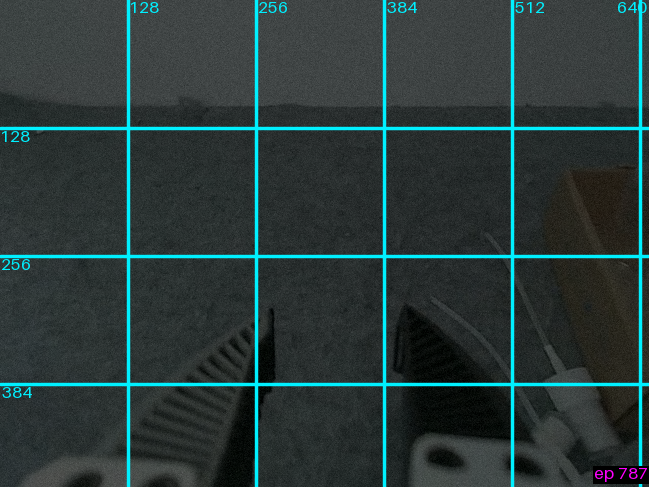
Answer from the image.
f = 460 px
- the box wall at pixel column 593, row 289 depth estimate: 8.9 inches
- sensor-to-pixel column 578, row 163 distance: 13.0 inches
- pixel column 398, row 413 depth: 9.1 inches
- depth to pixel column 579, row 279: 9.4 inches
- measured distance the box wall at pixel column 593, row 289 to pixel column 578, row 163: 5.6 inches
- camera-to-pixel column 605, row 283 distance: 8.4 inches
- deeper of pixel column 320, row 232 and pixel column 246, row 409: pixel column 320, row 232
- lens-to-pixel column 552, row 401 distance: 9.0 inches
